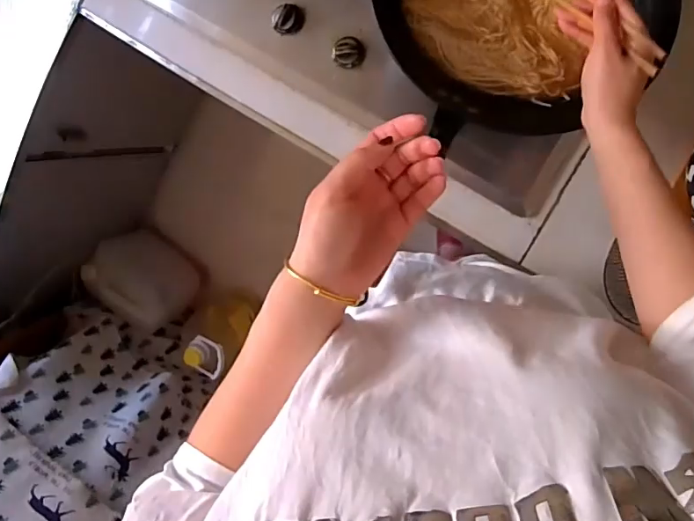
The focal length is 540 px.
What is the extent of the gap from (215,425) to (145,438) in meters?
0.637

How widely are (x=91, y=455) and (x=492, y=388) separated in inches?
31.90

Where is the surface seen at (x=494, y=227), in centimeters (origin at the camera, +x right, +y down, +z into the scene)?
(18.6, -4.0, 66.8)

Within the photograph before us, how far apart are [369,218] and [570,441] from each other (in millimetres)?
210

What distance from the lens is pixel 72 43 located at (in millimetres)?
740

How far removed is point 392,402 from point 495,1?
0.441 meters

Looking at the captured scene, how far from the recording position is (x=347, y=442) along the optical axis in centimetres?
27.7

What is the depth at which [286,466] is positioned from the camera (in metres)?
0.273

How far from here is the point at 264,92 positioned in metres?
0.668

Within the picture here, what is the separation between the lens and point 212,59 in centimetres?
66.9

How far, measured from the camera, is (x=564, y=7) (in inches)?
17.17

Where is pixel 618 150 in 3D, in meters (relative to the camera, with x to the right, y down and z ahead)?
(0.216, -0.085, 0.388)

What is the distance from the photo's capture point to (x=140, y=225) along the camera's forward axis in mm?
1400

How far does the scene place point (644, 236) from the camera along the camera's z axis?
38.0cm

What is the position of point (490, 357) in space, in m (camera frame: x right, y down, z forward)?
(0.088, 0.062, 0.327)

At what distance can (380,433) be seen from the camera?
0.280m
